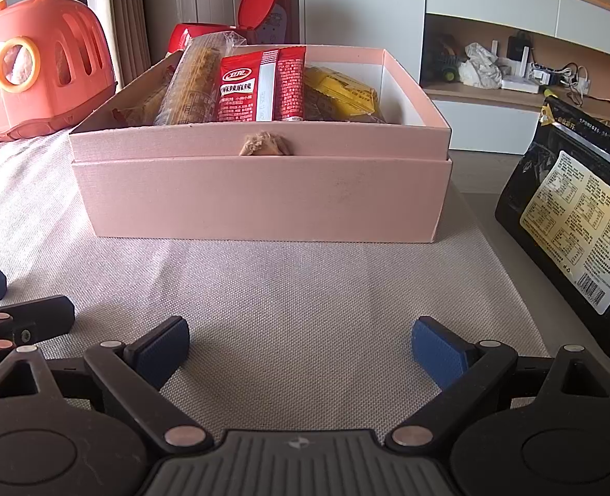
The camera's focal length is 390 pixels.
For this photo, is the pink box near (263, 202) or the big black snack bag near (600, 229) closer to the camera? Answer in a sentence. Looking at the pink box near (263, 202) and the big black snack bag near (600, 229), what sits nearer the lens is the pink box.
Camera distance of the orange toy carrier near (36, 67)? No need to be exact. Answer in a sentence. From where the picture was taken, the orange toy carrier near (36, 67) is about 28 cm away.
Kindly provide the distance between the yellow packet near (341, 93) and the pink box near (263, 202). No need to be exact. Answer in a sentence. The distance separating the yellow packet near (341, 93) and the pink box near (263, 202) is roughly 11 cm.
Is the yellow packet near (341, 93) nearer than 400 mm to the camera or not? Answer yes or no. yes
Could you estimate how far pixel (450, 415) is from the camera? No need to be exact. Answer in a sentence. From the viewpoint of this photo, pixel (450, 415) is 6 cm away.
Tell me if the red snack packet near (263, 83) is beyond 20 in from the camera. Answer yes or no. no
